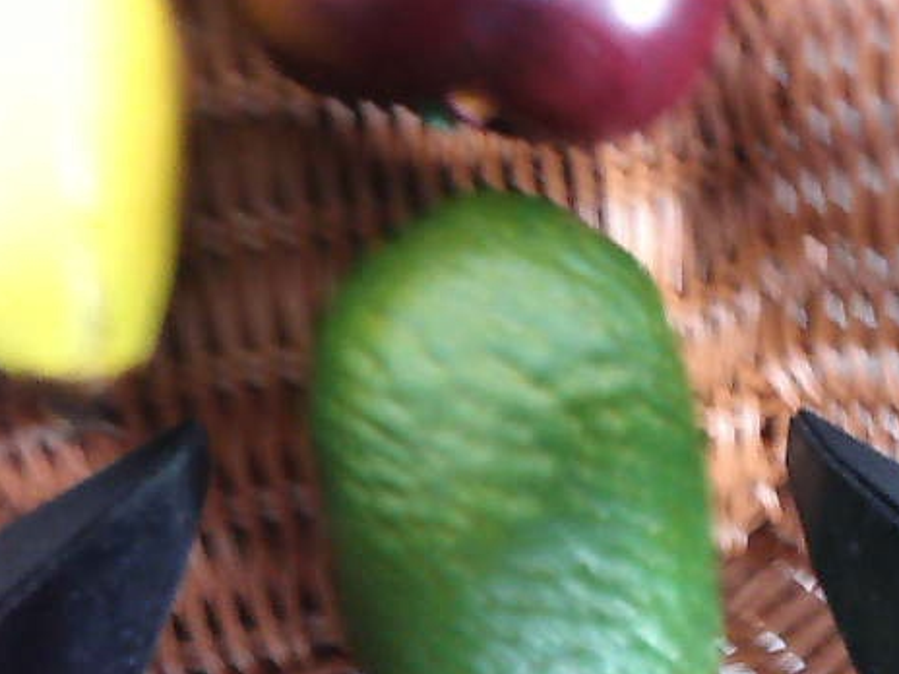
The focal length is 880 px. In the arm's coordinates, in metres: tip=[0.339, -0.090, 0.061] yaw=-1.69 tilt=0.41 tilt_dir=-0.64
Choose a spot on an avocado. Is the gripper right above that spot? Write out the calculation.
Avocado: at (516, 483)
Going straight down, the gripper lands at: (508, 440)
Offset right in the picture ≈ -0.003 m
Offset up in the picture ≈ 0.001 m
Picture right, in the arm's axes = (cos(yaw), sin(yaw)) = (cos(-1.69), sin(-1.69)) = (-0.119, -0.993)
Picture up, in the arm's axes = (-sin(yaw), cos(yaw)) = (0.993, -0.119)
Move = offset right × picture right + offset up × picture up = -0.003 × (-0.119, -0.993) + 0.001 × (0.993, -0.119) = (0.001, 0.003) m
New position = tip + move = (0.339, -0.090) + (0.001, 0.003) = (0.340, -0.087) m
Length of the move = √(0.001² + 0.003²) = 0.003 m
Lined up (within 0.02 m)? 0.003 < 0.02, so yes
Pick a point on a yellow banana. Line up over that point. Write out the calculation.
Yellow banana: at (2, 55)
Going straight down, the gripper lands at: (508, 440)
Offset right in the picture ≈ -0.060 m
Offset up in the picture ≈ 0.050 m
Picture right, in the arm's axes = (cos(yaw), sin(yaw)) = (cos(-1.69), sin(-1.69)) = (-0.119, -0.993)
Picture up, in the arm's axes = (-sin(yaw), cos(yaw)) = (0.993, -0.119)
Move = offset right × picture right + offset up × picture up = -0.060 × (-0.119, -0.993) + 0.050 × (0.993, -0.119) = (0.057, 0.054) m
New position = tip + move = (0.339, -0.090) + (0.057, 0.054) = (0.396, -0.036) m
Length of the move = √(0.057² + 0.054²) = 0.079 m
Lined up before the move (within 0.02 m)? 0.079 ≥ 0.02, so no
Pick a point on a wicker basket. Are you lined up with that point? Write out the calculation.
Wicker basket: at (874, 152)
Going straight down, the gripper lands at: (508, 440)
Offset right in the picture ≈ 0.058 m
Offset up in the picture ≈ 0.041 m
Picture right, in the arm's axes = (cos(yaw), sin(yaw)) = (cos(-1.69), sin(-1.69)) = (-0.119, -0.993)
Picture up, in the arm's axes = (-sin(yaw), cos(yaw)) = (0.993, -0.119)
Move = offset right × picture right + offset up × picture up = 0.058 × (-0.119, -0.993) + 0.041 × (0.993, -0.119) = (0.034, -0.062) m
New position = tip + move = (0.339, -0.090) + (0.034, -0.062) = (0.373, -0.152) m
Length of the move = √(0.034² + (-0.062)²) = 0.071 m
Lined up (within 0.02 m)? 0.071 ≥ 0.02, so no
